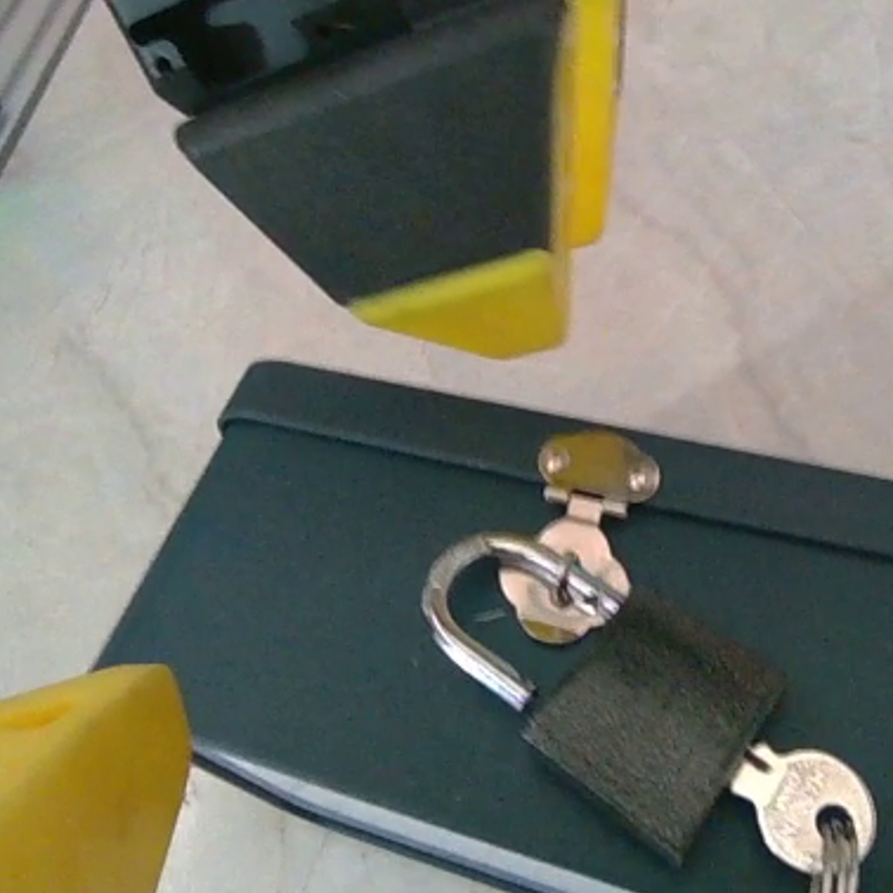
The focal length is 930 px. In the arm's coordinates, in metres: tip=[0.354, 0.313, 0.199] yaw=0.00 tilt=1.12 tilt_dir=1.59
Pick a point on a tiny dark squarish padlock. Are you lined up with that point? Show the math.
Tiny dark squarish padlock: pixel (650, 707)
Going straight down, the gripper lands at: (589, 831)
Offset right in the image ~ 0.010 m
Offset up in the image ~ 0.014 m
Image right, in the arm's axes = (cos(yaw), sin(yaw)) = (cos(0.00), sin(0.00)) = (1.000, 0.000)
Image up, in the arm's axes = (-sin(yaw), cos(yaw)) = (0.000, 1.000)
Move = offset right * image right + offset up * image up = 0.010 * (1.000, 0.000) + 0.014 * (0.000, 1.000) = (0.010, 0.014) m
Target = tip + move = (0.354, 0.313) + (0.010, 0.014) = (0.364, 0.327) m
Distance to move = sqrt(0.010**2 + 0.014**2) = 0.017 m
Lined up (within 0.02 m)? 0.017 < 0.02, so yes
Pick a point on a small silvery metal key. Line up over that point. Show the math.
Small silvery metal key: pixel (802, 799)
Going straight down, the gripper lands at: (589, 831)
Offset right in the image ~ 0.031 m
Offset up in the image ~ 0.002 m
Image right, in the arm's axes = (cos(yaw), sin(yaw)) = (cos(0.00), sin(0.00)) = (1.000, 0.000)
Image up, in the arm's axes = (-sin(yaw), cos(yaw)) = (0.000, 1.000)
Move = offset right * image right + offset up * image up = 0.031 * (1.000, 0.000) + 0.002 * (0.000, 1.000) = (0.031, 0.002) m
Target = tip + move = (0.354, 0.313) + (0.031, 0.002) = (0.385, 0.315) m
Distance to move = sqrt(0.031**2 + 0.002**2) = 0.031 m
Lined up to begin with (within 0.02 m)? 0.031 >= 0.02, so no
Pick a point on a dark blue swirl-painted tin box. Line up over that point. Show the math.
Dark blue swirl-painted tin box: pixel (282, 601)
Going straight down, the gripper lands at: (589, 831)
Offset right in the image ~ -0.054 m
Offset up in the image ~ 0.039 m
Image right, in the arm's axes = (cos(yaw), sin(yaw)) = (cos(0.00), sin(0.00)) = (1.000, 0.000)
Image up, in the arm's axes = (-sin(yaw), cos(yaw)) = (0.000, 1.000)
Move = offset right * image right + offset up * image up = -0.054 * (1.000, 0.000) + 0.039 * (0.000, 1.000) = (-0.054, 0.039) m
Target = tip + move = (0.354, 0.313) + (-0.054, 0.039) = (0.300, 0.352) m
Distance to move = sqrt((-0.054)**2 + 0.039**2) = 0.067 m
Lined up to begin with (within 0.02 m)? 0.067 >= 0.02, so no
